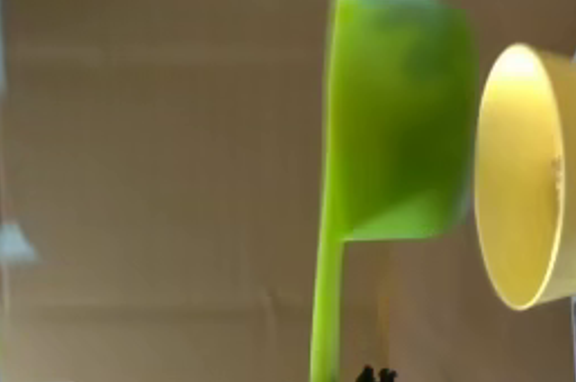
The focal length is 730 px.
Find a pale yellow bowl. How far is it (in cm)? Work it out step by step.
Location: (570, 171)
Edge pixels: (568, 59), (568, 295)
Size in pixels = 295 − 59 = 236 px
Physical size ≈ 9.7 cm
Depth = focal length × physical size ÷ size in pixels = 730 × 9.7 ÷ 236 = 30.0 cm
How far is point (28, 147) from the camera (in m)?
1.09
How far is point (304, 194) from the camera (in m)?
1.11
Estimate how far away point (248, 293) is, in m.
1.13
